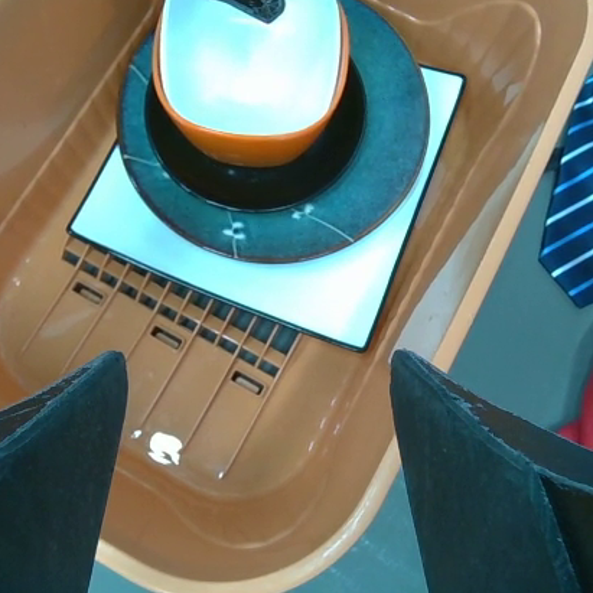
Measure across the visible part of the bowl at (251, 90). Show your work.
Real size ≈ 11.4 cm
Edges: (157, 94), (348, 46)
Apparent size = √((348 - 157)² + (94 - 46)²) = 197 px
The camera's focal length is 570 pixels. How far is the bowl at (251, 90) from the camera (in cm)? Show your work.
Depth = focal length × real size / apparent size = 570 × 11.4 / 197 = 33.0 cm
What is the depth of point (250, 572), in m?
0.228
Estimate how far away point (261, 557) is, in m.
0.244
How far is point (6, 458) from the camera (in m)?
0.080
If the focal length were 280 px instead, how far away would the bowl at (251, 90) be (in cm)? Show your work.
Depth = focal length × real size / apparent size = 280 × 11.4 / 197 = 16.2 cm
